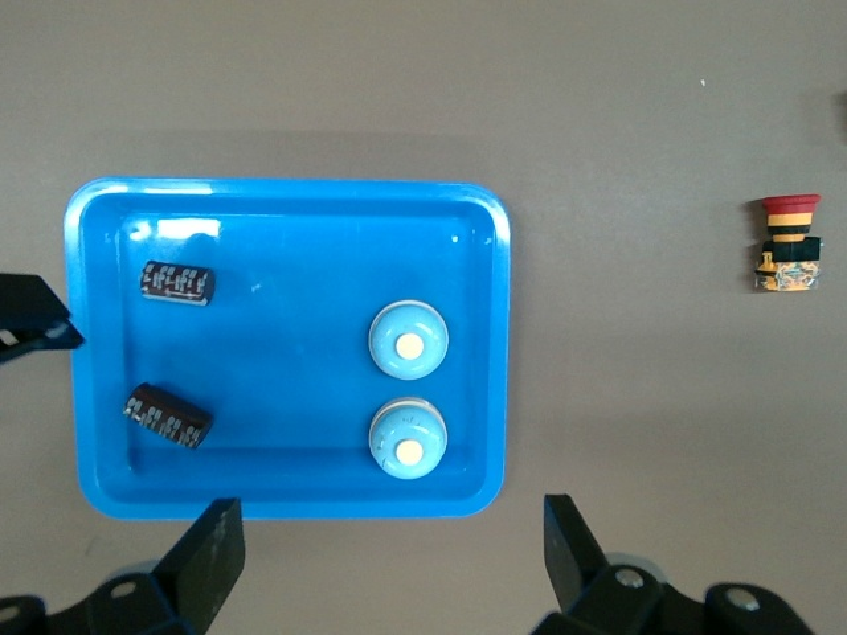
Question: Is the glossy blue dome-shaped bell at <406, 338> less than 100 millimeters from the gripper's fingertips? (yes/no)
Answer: no

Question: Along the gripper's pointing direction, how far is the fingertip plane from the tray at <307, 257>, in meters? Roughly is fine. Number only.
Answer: 0.26

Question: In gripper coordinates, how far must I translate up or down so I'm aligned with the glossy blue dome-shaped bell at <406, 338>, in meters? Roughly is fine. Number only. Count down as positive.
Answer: -0.02

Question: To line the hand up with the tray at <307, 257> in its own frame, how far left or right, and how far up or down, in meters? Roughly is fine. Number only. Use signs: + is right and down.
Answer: (-0.08, -0.08)

